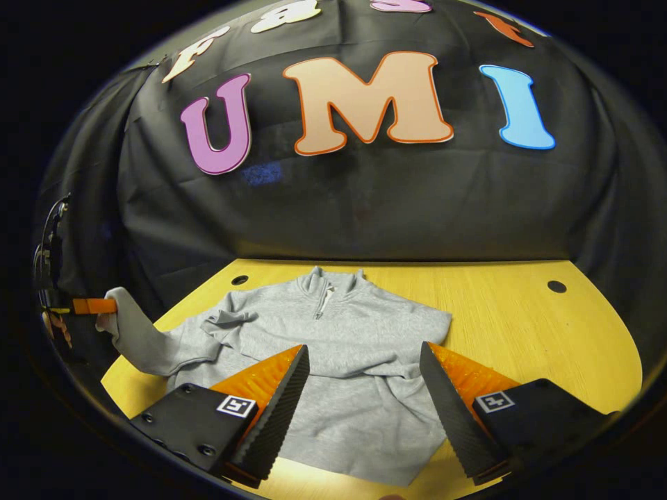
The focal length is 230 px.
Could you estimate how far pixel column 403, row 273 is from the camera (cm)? It's about 51.7cm away.
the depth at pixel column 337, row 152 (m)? I'd estimate 0.469m.
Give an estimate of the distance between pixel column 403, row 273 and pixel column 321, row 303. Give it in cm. Somewhere around 21.7cm.
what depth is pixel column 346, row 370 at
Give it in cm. 24.9cm or so.
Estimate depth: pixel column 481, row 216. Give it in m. Its depth is about 0.438m.
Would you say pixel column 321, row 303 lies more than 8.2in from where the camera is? yes
